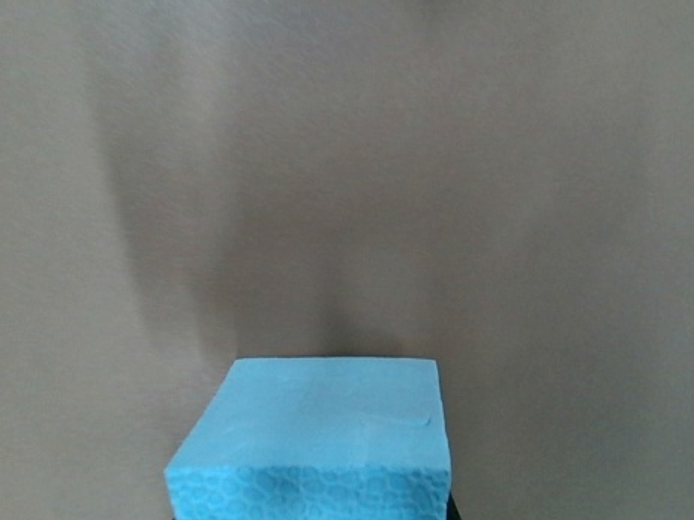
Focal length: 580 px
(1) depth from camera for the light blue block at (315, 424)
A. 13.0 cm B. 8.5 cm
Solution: A
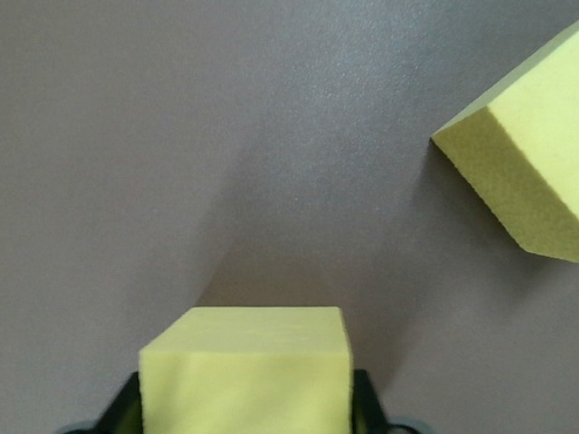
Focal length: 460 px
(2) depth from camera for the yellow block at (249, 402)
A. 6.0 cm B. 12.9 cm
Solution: B
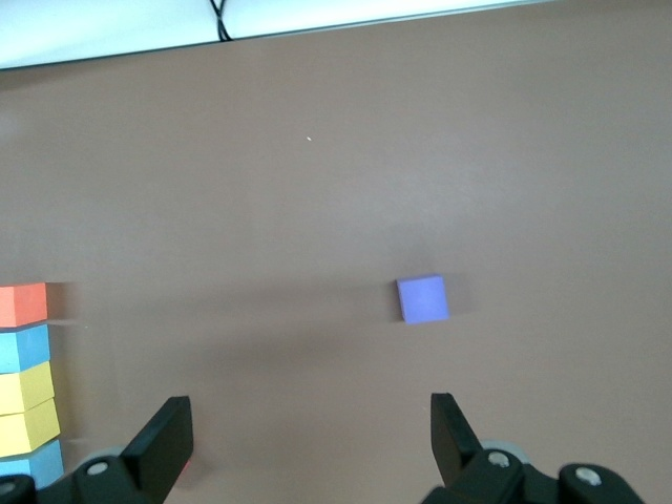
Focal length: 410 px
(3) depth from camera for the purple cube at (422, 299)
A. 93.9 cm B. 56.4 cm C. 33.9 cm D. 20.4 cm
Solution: B
